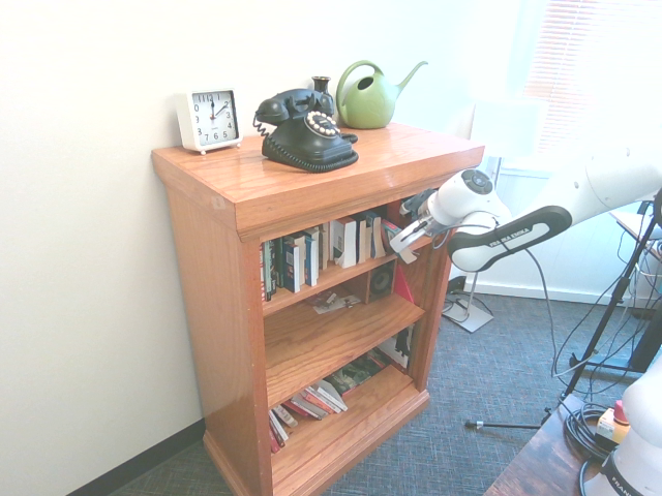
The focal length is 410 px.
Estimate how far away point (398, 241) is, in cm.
98.5
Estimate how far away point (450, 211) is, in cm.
89.5
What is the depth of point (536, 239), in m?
0.743
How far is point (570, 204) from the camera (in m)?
0.696
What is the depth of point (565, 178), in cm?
70.2
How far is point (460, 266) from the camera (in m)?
0.860
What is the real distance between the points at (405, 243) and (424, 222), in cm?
6.5
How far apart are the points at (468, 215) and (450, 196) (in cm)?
6.7
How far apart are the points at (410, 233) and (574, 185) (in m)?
0.356
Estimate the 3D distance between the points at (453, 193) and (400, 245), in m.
0.186
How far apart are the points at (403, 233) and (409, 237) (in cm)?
1.9
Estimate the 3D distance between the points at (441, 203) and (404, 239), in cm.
11.9
